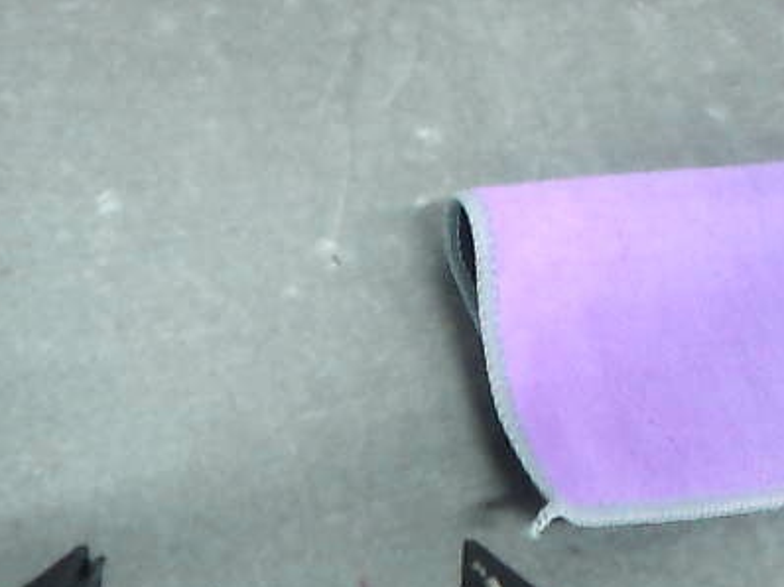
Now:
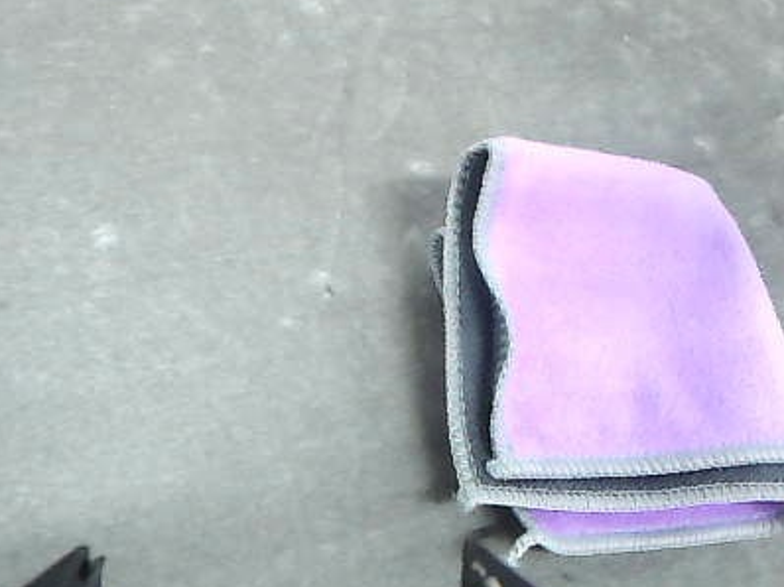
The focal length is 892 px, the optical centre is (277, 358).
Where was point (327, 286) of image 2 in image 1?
[334, 255]
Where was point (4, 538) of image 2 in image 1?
[7, 507]
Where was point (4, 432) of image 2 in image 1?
[7, 400]
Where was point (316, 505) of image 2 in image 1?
[321, 476]
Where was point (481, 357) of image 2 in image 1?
moved
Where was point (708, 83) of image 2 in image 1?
[722, 51]
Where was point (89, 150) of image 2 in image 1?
[92, 115]
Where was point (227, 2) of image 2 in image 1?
out of view
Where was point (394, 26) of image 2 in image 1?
out of view
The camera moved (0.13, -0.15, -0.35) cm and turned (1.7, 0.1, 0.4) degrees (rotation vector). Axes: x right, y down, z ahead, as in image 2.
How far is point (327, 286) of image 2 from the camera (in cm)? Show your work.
Same point in image 1: (334, 255)
Lens distortion: small
Without the rotation = (334, 255) rotated by (-1.7, -0.1, -0.4) degrees = (332, 281)
Parallax in x = 332 - 327 = 5 px, too small to triangulate
Estimated depth ≈ 31.7 cm
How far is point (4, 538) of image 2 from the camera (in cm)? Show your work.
Same point in image 1: (7, 507)
Lens distortion: small
Without the rotation = (7, 507) rotated by (-1.7, -0.1, -0.4) degrees = (5, 536)
Parallax in y = 536 - 538 = -2 px, too small to triangulate
Estimated depth ≈ 26.1 cm
